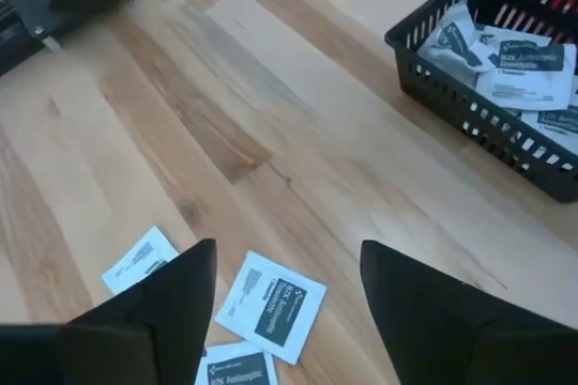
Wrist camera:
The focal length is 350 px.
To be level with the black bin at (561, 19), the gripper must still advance 15.6cm.
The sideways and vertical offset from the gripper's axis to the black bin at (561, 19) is 18.7cm right and 8.3cm up.
